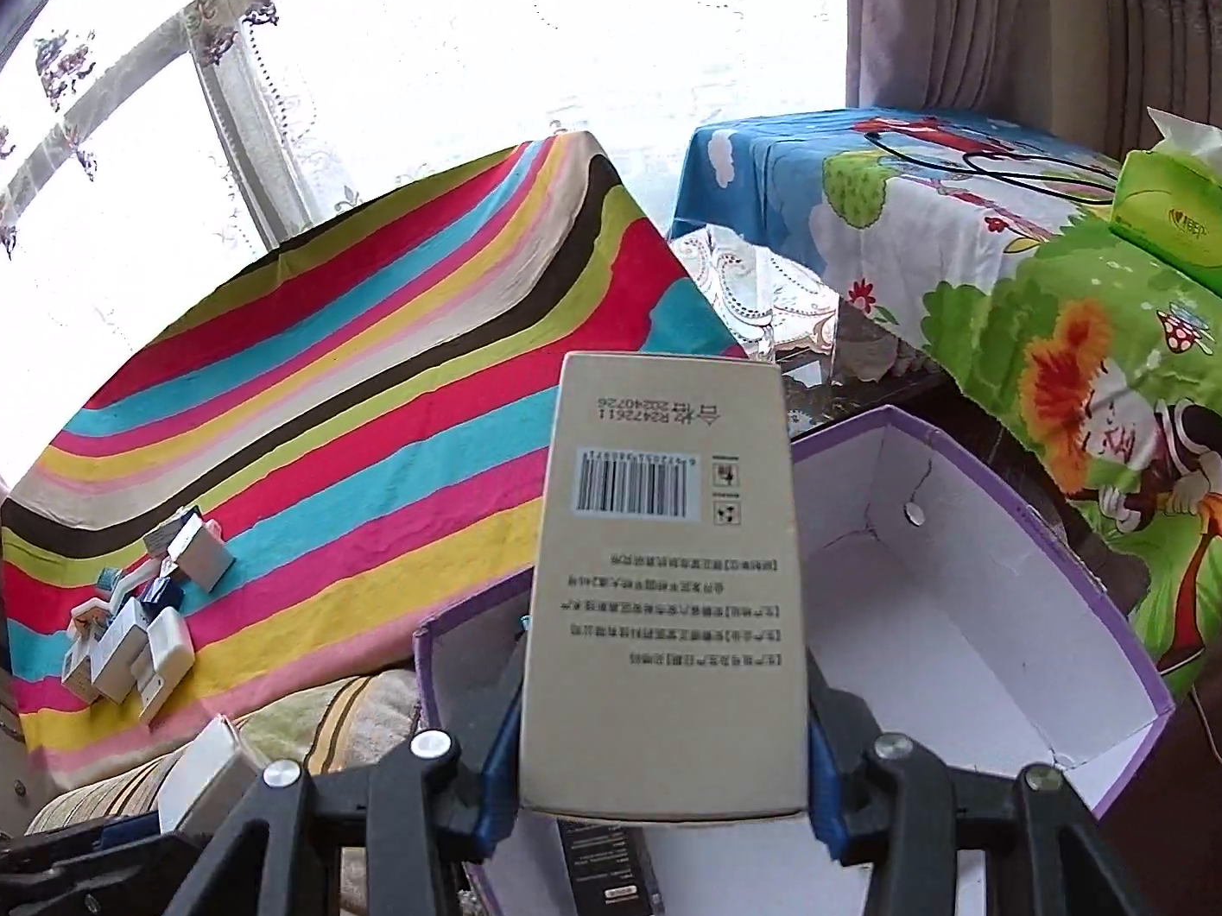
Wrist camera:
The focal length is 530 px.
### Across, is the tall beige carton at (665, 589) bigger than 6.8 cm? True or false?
False

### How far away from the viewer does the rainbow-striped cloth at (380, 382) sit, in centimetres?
44.2 cm from the camera.

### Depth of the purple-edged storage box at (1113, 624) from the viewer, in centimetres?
The camera is 18.3 cm from the purple-edged storage box at (1113, 624).

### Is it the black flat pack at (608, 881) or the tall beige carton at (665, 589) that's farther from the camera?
My answer is the black flat pack.

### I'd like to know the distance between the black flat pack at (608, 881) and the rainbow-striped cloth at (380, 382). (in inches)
Looks like 17.6 in.

